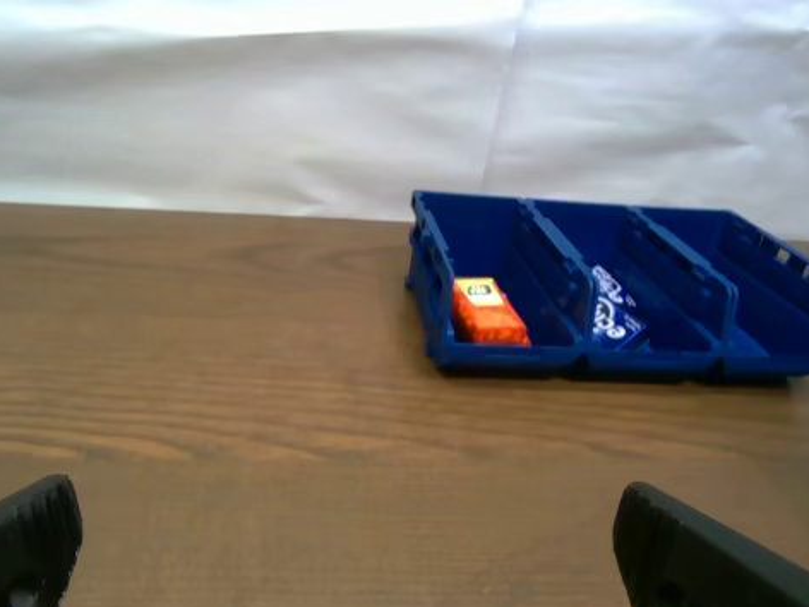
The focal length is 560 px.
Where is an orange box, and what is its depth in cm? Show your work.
Position in the image: (491, 324)
Endpoints: (455, 312), (516, 312)
Span in pixels = 516 - 455 = 61 px
True span ≈ 4.3 cm
Depth = focal length · true span / span in pixels = 560 · 4.3 / 61 = 39.5 cm
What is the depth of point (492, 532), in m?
0.289
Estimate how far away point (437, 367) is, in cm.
40.5
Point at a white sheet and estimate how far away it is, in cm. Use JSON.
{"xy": [242, 105], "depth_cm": 54.6}
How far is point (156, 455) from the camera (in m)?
0.316
